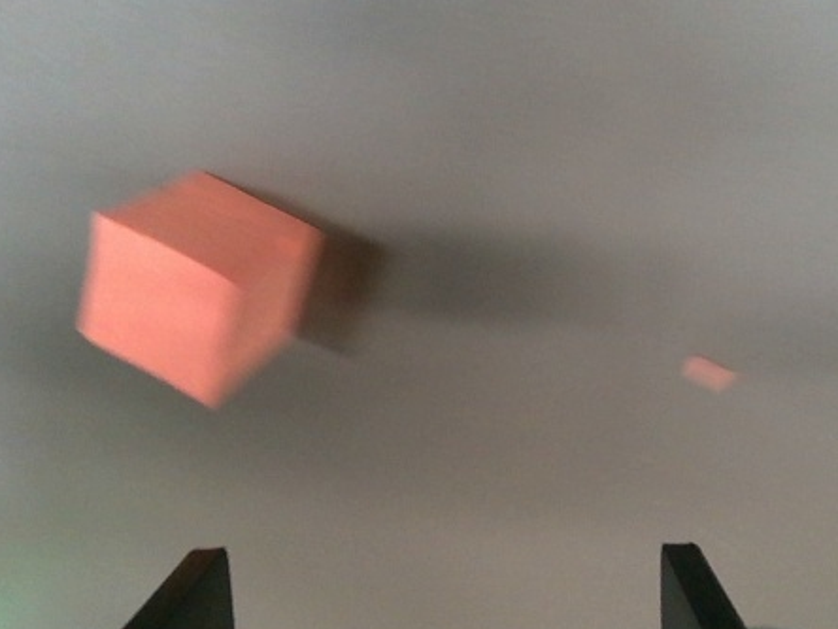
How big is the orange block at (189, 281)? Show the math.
Actual span ≈ 8.4 cm
Opposite edges: (145, 370), (236, 189)
Apparent span = √((236 - 145)² + (370 - 189)²) = 203 px
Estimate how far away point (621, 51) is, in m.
0.255
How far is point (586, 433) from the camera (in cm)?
31.8
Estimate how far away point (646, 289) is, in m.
0.286
